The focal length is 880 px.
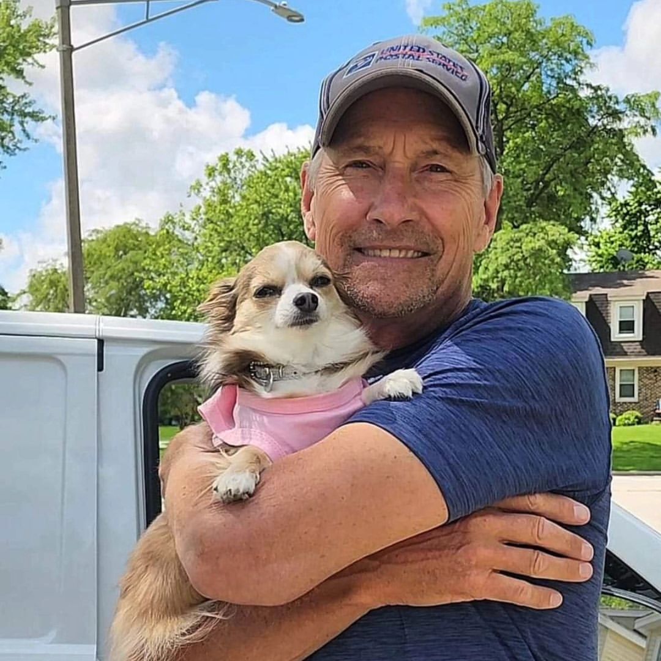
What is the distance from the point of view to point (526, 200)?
1848cm

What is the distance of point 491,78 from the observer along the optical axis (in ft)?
62.4

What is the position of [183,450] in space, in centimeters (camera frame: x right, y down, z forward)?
(-29, 24, 177)

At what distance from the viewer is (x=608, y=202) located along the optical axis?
19469 millimetres

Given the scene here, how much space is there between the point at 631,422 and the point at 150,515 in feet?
85.4

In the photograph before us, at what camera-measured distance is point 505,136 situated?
19.2 m

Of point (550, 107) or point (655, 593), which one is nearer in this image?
point (655, 593)

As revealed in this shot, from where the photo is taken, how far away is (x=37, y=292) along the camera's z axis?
83.9ft

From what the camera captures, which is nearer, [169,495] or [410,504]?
[410,504]

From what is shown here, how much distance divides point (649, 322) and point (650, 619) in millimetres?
27303

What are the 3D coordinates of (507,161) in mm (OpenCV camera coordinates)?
(3782, -3600, 18812)

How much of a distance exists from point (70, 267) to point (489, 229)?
23.7ft

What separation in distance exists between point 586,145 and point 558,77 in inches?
71.7

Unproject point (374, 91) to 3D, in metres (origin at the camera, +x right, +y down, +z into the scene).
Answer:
(0.09, -0.48, 1.76)

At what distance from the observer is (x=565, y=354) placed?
142 cm

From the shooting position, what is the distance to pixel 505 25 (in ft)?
63.4

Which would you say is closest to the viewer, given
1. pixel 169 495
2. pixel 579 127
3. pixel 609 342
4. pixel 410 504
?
pixel 410 504

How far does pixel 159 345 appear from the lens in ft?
8.50

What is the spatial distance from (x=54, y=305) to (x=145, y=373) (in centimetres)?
2455

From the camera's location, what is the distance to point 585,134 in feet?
61.9

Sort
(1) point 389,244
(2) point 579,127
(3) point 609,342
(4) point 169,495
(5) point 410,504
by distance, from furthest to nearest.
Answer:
(3) point 609,342 → (2) point 579,127 → (1) point 389,244 → (4) point 169,495 → (5) point 410,504

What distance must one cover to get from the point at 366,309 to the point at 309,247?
15.7 inches

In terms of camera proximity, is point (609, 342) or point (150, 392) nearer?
point (150, 392)
